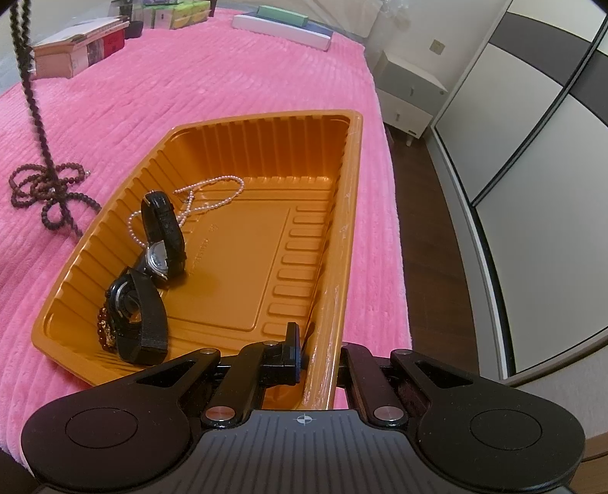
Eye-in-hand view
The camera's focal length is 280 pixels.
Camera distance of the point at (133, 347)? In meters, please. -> 0.155 m.
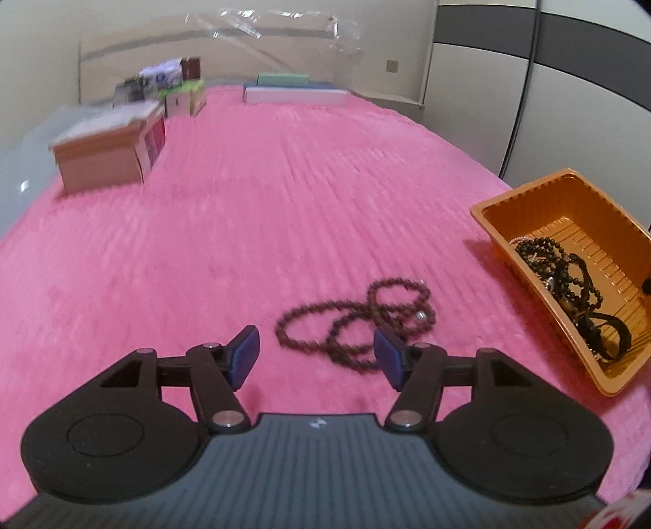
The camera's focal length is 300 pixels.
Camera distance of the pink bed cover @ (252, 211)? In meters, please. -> 0.349 m.
